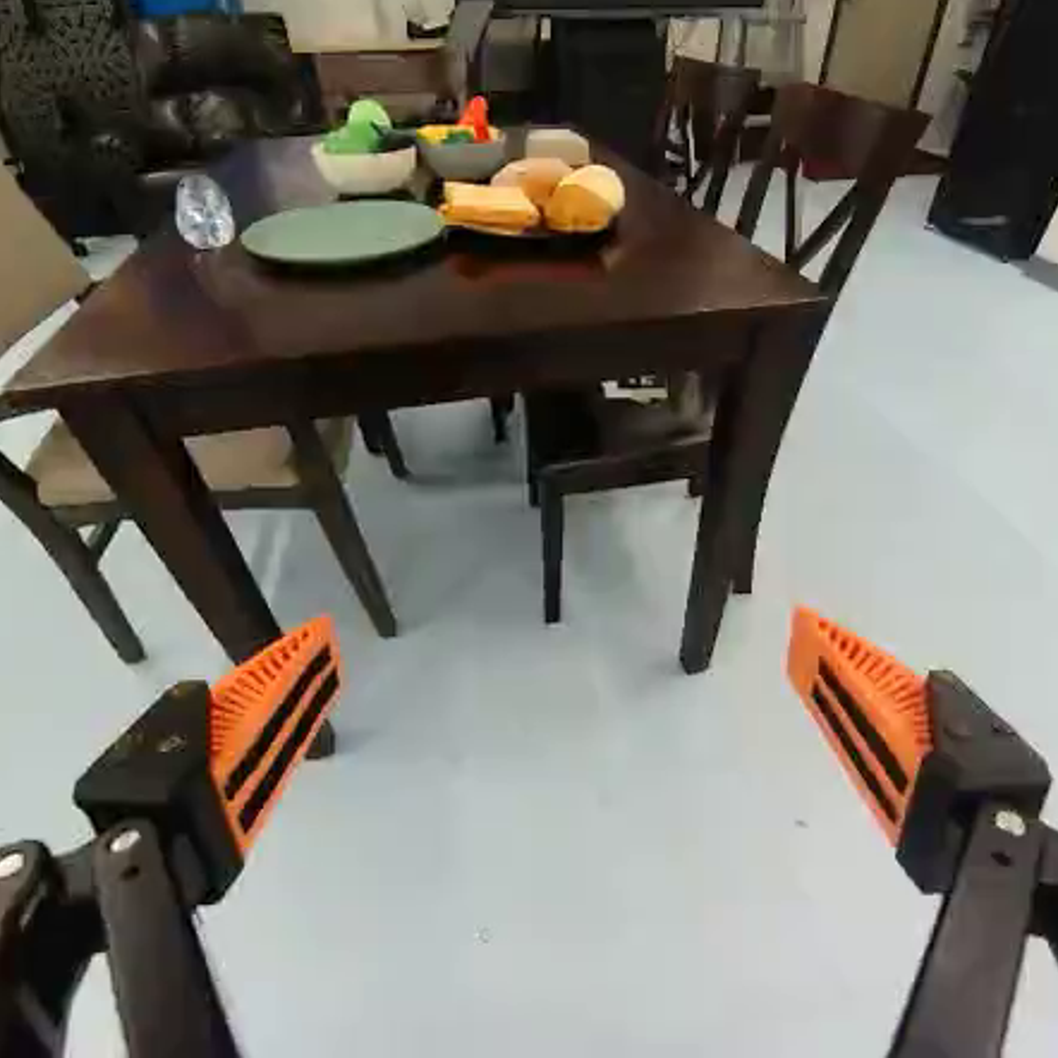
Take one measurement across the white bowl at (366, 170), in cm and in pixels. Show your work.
Real size ≈ 14.5 cm
Edge pixels: (316, 169), (412, 171)
Apparent size = √((412 - 316)² + (171 - 169)²) = 96 px
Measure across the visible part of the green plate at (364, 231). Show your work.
Real size ≈ 24.9 cm
Edge pixels: (242, 239), (443, 227)
Apparent size = √((443 - 242)² + (239 - 227)²) = 201 px
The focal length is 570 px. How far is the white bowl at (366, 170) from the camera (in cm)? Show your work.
Distance from the camera = focal length × real size / apparent size = 570 × 14.5 / 96 = 86.1 cm
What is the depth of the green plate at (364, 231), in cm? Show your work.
Distance from the camera = focal length × real size / apparent size = 570 × 24.9 / 201 = 70.6 cm
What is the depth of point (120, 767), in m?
0.109
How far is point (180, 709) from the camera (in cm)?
12.5
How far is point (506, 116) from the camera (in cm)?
344.4
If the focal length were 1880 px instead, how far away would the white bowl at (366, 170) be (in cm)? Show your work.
Distance from the camera = focal length × real size / apparent size = 1880 × 14.5 / 96 = 284.0 cm
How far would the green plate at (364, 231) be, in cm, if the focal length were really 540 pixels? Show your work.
Distance from the camera = focal length × real size / apparent size = 540 × 24.9 / 201 = 66.9 cm
